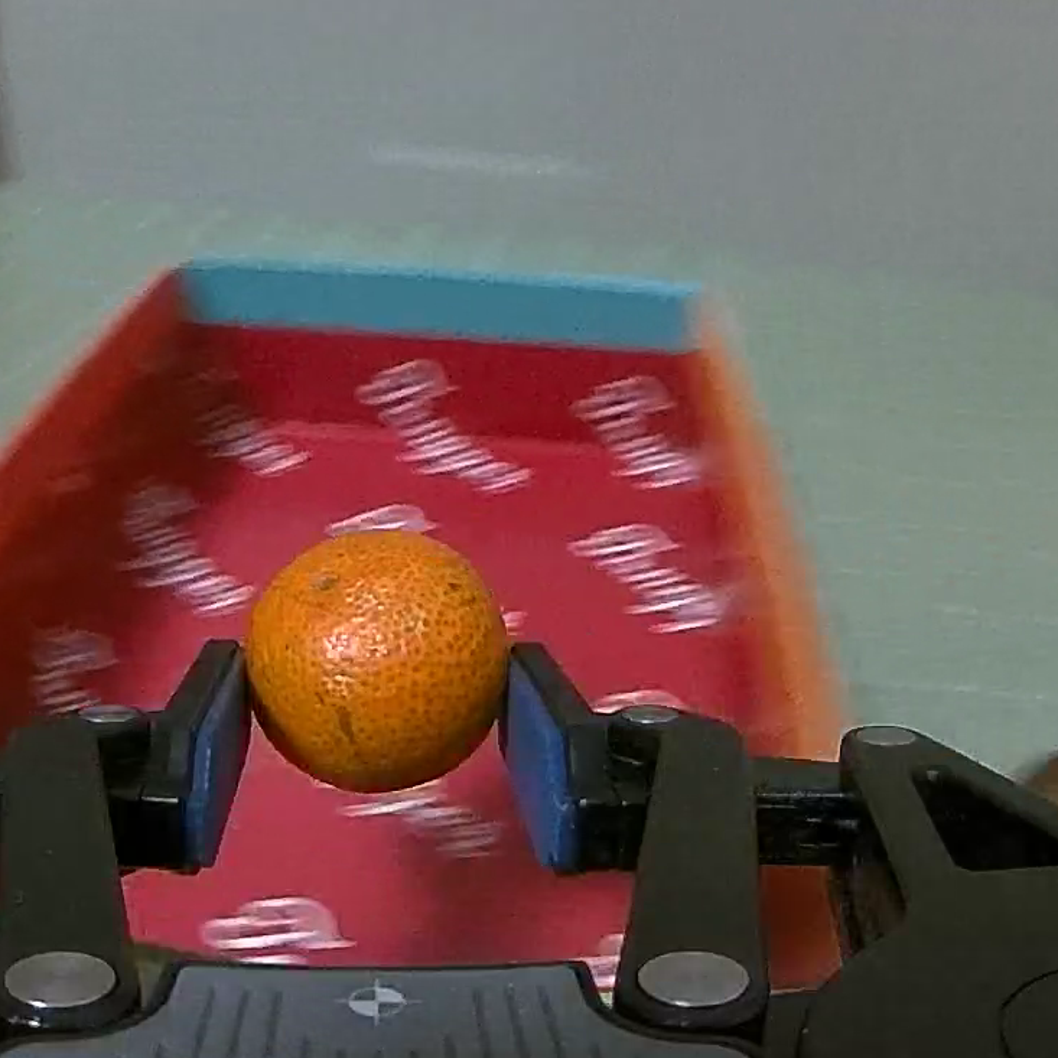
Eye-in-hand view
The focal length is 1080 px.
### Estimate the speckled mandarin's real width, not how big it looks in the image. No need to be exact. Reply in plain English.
Probably around 3 cm.

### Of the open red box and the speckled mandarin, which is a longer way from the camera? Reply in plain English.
Looks like the open red box.

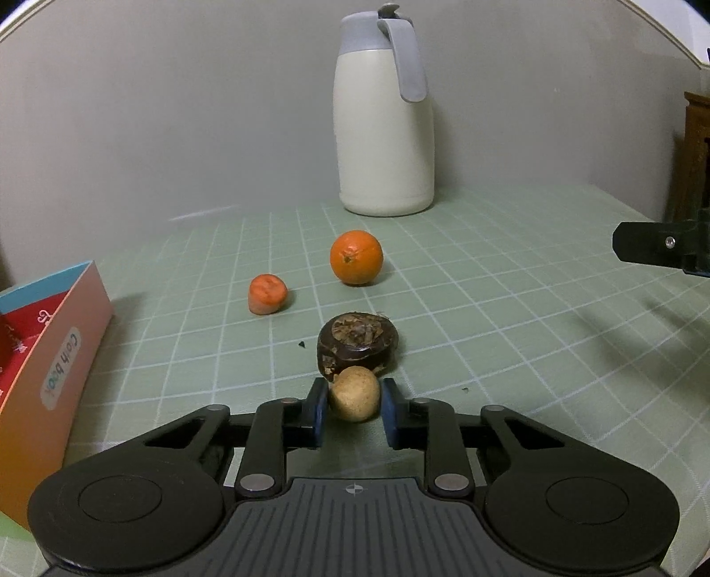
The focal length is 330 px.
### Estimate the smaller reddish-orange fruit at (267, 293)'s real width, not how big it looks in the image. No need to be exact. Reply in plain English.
Probably around 3 cm.

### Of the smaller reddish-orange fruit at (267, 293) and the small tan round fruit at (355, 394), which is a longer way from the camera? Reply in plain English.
Looks like the smaller reddish-orange fruit.

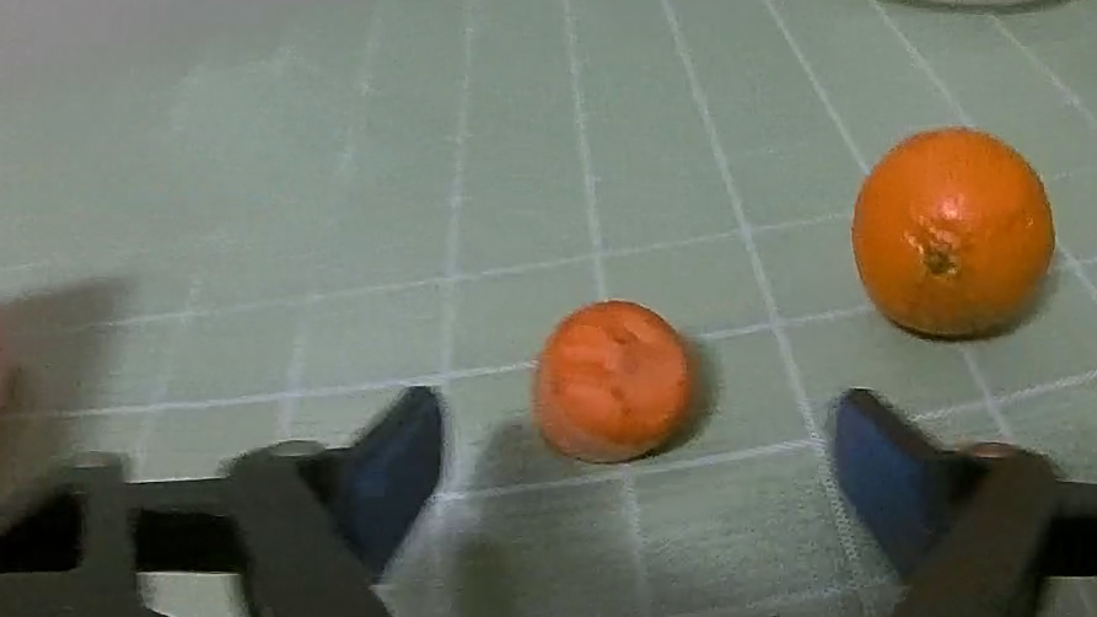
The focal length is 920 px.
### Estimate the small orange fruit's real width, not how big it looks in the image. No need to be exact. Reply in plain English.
Probably around 3 cm.

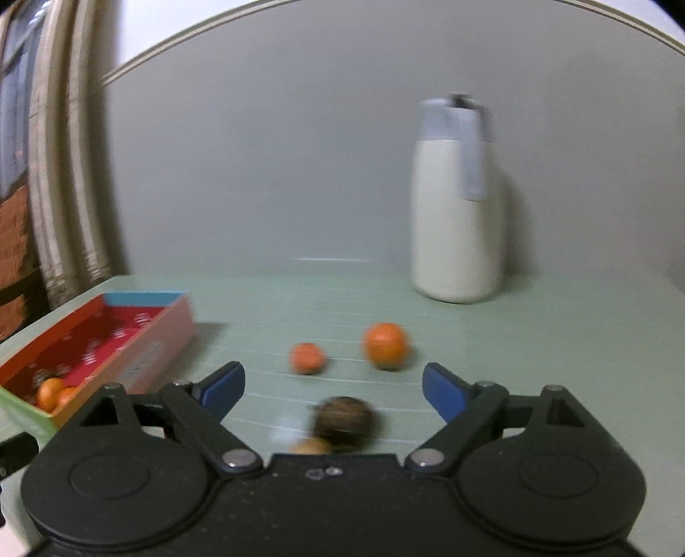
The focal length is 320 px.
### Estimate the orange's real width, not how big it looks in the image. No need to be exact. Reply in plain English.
Probably around 5 cm.

